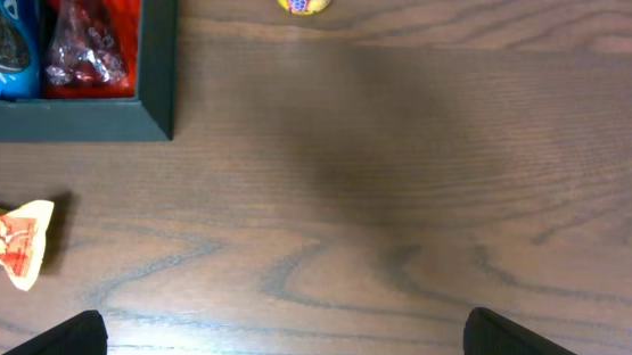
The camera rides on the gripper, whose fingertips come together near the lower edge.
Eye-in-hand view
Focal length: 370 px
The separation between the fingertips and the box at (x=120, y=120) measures 22.0 cm.
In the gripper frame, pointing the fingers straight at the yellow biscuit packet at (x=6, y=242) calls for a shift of 19.7 cm left and 6.3 cm down.
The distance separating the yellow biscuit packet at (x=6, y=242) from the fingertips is 25.7 cm.
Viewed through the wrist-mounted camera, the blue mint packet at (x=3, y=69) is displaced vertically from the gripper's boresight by 5.1 cm up.
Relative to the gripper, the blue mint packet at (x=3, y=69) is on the left.
